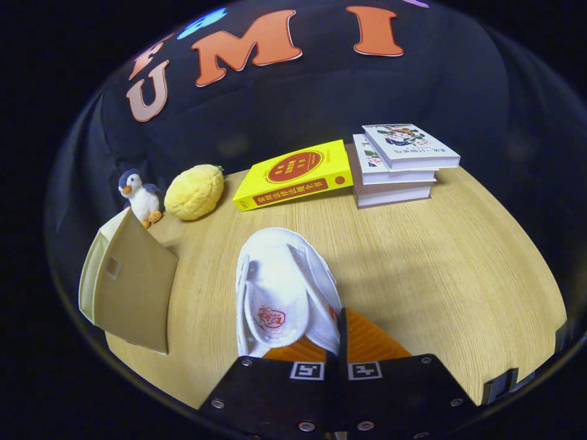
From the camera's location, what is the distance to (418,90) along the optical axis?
405 mm

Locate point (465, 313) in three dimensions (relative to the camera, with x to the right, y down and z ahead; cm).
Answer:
(21.0, 13.9, 15.5)

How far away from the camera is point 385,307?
21.1cm

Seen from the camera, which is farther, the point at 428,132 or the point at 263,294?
the point at 428,132

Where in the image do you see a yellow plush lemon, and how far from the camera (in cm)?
(195, 191), 43.3 cm

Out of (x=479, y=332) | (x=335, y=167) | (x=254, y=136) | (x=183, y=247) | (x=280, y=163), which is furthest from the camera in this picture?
(x=254, y=136)

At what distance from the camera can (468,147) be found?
0.489 metres

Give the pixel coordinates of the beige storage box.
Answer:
(130,287)

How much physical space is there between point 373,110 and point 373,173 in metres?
0.345

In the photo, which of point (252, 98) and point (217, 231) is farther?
point (252, 98)

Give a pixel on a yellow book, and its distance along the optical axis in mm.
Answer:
(296,173), 413 mm

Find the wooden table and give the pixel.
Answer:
(439,263)

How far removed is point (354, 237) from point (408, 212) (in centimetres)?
11.9

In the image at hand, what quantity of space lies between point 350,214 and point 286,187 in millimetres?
140

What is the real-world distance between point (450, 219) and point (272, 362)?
0.362 m

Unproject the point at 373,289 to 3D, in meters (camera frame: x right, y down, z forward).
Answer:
(0.103, 0.107, 0.235)

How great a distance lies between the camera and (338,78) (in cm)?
43.7

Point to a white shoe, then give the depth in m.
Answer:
[283, 287], 0.134 m

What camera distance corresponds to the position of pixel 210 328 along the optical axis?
25.7cm

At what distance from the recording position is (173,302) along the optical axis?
314mm

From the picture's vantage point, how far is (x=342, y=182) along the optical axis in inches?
14.70

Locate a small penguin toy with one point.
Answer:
[140, 195]

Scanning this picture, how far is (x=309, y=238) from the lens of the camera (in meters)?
0.344
